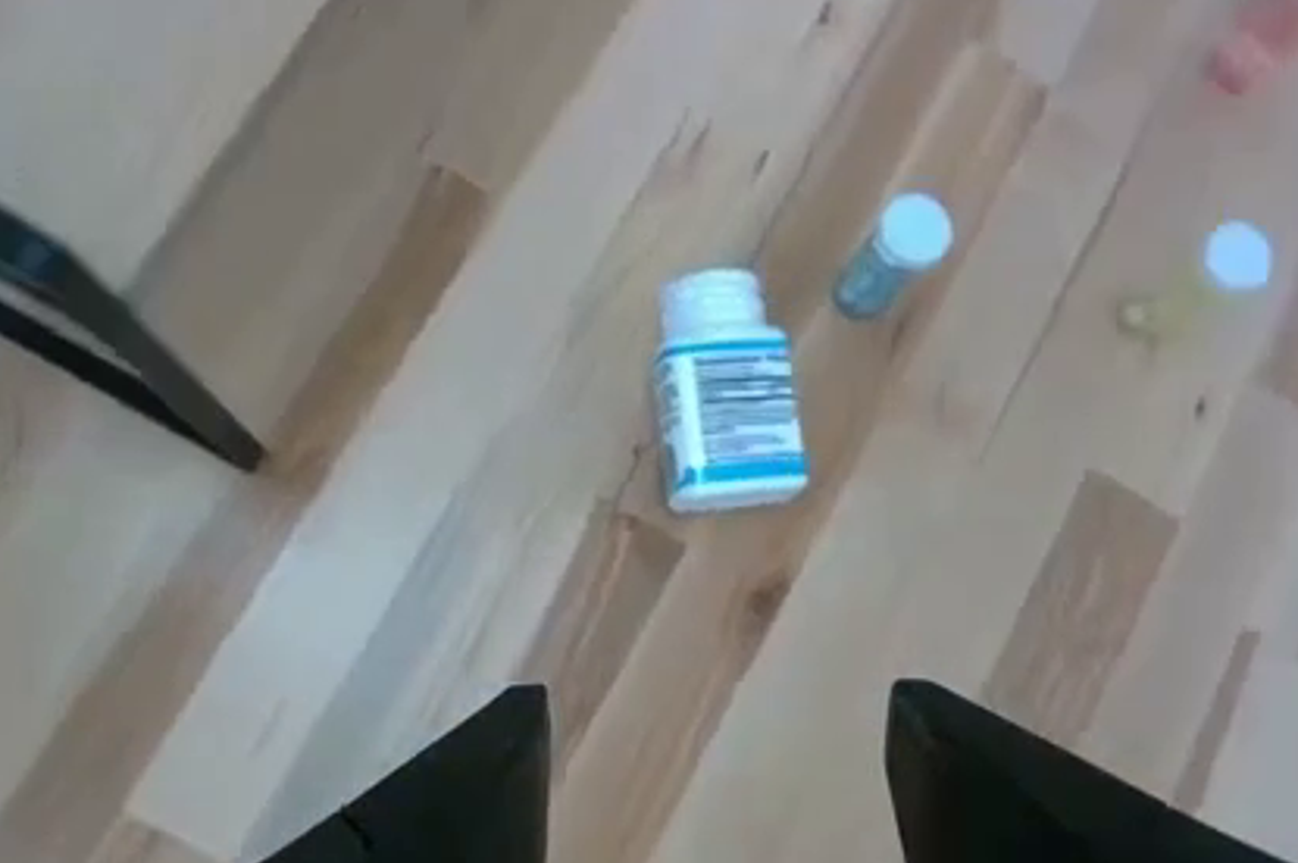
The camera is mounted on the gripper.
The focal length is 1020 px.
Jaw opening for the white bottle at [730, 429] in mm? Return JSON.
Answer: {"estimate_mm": 50}
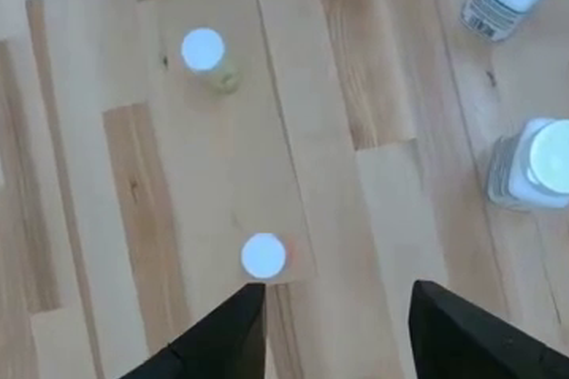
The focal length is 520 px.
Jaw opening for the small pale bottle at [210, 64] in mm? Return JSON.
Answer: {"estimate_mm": 24}
